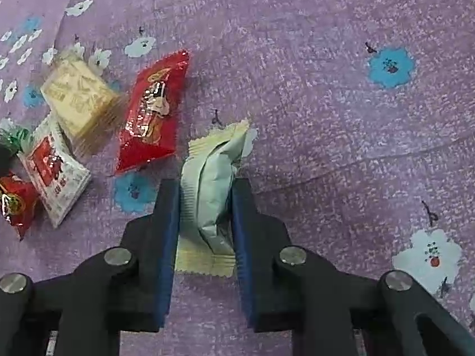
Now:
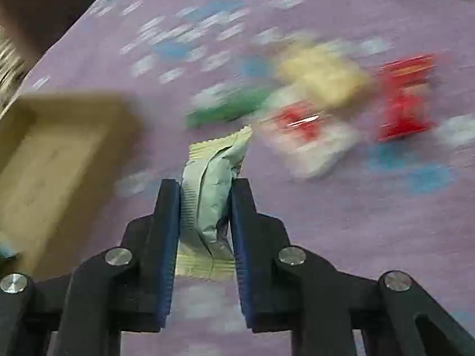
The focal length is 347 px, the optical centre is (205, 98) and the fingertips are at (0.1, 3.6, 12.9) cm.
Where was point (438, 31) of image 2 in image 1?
[225, 7]
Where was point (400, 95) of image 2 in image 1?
[138, 113]
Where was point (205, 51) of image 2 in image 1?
[6, 80]
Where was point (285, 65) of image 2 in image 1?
[50, 89]
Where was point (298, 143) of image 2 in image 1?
[46, 183]
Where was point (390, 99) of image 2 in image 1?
[131, 118]
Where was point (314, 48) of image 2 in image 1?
[74, 64]
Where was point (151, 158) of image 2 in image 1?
out of view
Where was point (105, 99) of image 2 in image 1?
out of view
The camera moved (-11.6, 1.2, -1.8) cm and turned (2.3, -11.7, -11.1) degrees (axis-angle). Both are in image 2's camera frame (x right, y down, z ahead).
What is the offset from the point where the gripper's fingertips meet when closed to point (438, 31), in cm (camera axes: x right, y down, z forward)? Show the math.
Match in image 1: (225, 7)
Lens distortion: too large to triangulate
Estimated depth ≈ 21.5 cm
Right of the camera ≈ 17.6 cm
Down from the camera ≈ -5.1 cm
From the fingertips = (right, down, depth) − fingertips = (17.6, -5.1, 21.5) − (0.1, 3.6, 12.9) = (17.5, -8.7, 8.6) cm
Between the fingers? no
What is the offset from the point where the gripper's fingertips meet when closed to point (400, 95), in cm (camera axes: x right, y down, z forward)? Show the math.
Match in image 1: (138, 113)
Lens distortion: too large to triangulate
Estimated depth ≈ 18.5 cm
Right of the camera ≈ 11.8 cm
Down from the camera ≈ -0.2 cm
From the fingertips = (right, down, depth) − fingertips = (11.8, -0.2, 18.5) − (0.1, 3.6, 12.9) = (11.7, -3.8, 5.6) cm
Between the fingers? no
